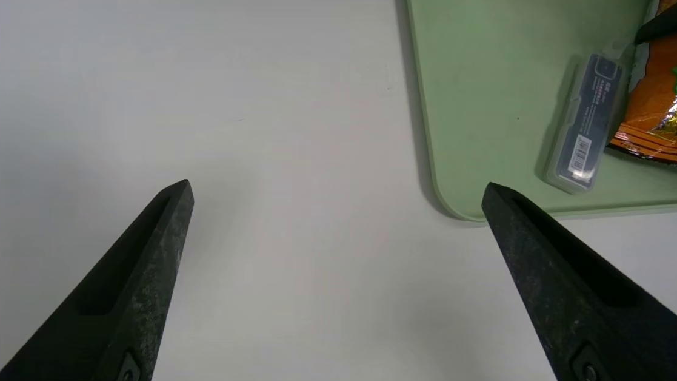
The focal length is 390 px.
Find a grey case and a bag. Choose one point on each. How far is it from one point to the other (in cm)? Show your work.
Grey case: pixel (586, 124), depth ~ 31.9 cm
Bag: pixel (659, 113), depth ~ 30.4 cm
Difference in the image plane ~ 4.6 cm
Depth difference = 31.9 - 30.4 = 1.5 cm
Straight-line distance = sqrt(difference in the image plane**2 + depth difference**2) = sqrt(4.6**2 + 1.5**2) = 4.8 cm
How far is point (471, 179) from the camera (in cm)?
31.6
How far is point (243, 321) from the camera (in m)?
0.277
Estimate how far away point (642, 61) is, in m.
0.340
